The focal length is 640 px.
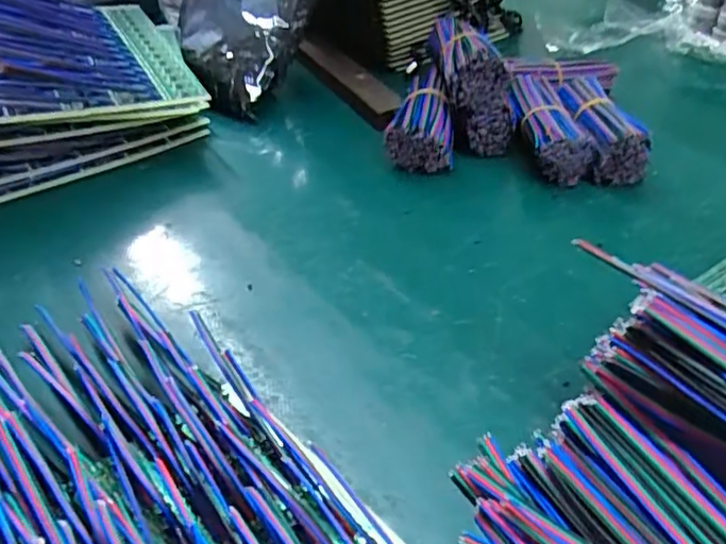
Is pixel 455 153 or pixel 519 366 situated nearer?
pixel 519 366

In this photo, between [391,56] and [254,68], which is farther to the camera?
[391,56]

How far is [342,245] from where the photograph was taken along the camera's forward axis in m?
0.390

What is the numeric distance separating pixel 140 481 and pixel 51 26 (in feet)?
1.138

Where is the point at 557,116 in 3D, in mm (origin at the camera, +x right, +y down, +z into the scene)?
(140, -112, 454)

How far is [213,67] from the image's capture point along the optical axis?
0.524 m

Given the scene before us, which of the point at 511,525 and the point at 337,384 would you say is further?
the point at 337,384

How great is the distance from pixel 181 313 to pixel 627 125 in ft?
1.000

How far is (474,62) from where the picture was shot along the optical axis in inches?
17.26

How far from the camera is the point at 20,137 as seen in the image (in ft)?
1.388

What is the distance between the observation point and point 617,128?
0.419 m

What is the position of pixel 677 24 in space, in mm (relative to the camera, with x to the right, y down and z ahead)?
(324, -255, 642)

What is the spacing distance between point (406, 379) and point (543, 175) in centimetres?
20.6

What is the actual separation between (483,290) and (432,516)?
138 millimetres

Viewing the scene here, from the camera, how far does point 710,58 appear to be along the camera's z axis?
617 mm

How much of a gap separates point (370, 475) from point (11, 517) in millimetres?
137

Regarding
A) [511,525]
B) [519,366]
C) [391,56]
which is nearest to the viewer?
[511,525]

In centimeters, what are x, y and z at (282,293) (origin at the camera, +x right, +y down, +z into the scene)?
(-4.4, 1.2, 35.4)

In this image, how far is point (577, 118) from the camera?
464 millimetres

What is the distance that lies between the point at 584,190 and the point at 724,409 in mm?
242

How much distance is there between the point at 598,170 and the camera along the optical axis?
0.430 meters

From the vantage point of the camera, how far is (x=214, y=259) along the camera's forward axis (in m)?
0.382

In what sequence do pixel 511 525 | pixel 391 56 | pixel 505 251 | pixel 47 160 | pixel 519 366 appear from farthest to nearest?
pixel 391 56 > pixel 47 160 > pixel 505 251 > pixel 519 366 > pixel 511 525
